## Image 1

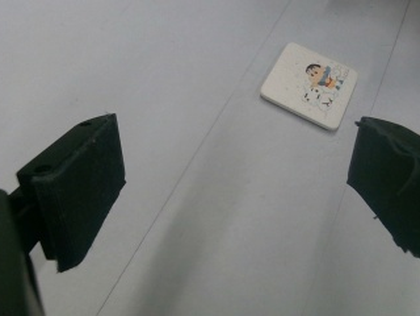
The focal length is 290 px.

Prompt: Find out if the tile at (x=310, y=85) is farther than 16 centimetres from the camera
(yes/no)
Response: Yes

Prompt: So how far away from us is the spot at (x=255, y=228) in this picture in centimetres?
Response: 16.0 centimetres

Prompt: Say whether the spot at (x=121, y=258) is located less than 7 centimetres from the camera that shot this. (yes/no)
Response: No

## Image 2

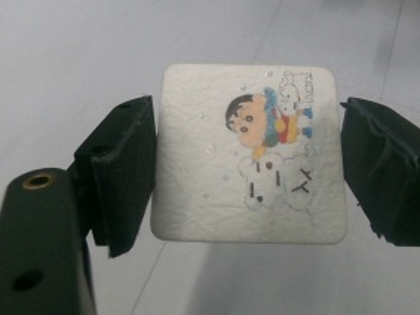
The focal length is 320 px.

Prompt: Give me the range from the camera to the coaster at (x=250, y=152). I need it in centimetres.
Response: 9.1 centimetres

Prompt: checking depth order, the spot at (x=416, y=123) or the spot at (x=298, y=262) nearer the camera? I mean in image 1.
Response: The spot at (x=298, y=262)

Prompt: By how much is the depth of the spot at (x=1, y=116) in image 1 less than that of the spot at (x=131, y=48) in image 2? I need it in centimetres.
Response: 5.6 centimetres

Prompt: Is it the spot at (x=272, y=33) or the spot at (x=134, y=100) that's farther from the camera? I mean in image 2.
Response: The spot at (x=272, y=33)

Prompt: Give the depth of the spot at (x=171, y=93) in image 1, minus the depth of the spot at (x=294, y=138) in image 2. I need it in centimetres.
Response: 10.4 centimetres

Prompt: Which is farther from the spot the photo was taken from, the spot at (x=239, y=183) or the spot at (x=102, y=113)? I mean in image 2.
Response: The spot at (x=102, y=113)

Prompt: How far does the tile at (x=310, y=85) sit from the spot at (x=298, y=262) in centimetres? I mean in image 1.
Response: 12.1 centimetres

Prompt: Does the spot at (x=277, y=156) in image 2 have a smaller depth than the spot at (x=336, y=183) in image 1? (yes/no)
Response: Yes

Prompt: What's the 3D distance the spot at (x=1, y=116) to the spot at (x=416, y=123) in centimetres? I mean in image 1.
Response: 27.7 centimetres

